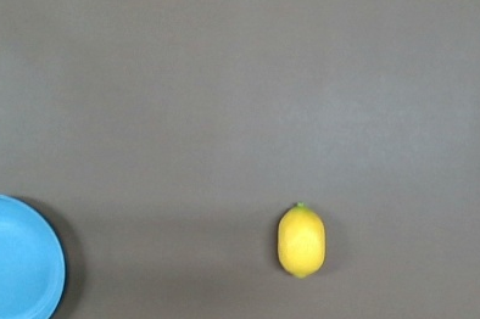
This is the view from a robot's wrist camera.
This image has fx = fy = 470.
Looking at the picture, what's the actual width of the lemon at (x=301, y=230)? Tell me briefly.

It's about 2.2in across.

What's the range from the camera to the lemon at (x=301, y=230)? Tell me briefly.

The lemon at (x=301, y=230) sits about 22.1in away.

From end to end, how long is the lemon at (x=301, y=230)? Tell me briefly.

I'd put the lemon at (x=301, y=230) at 3.5in.

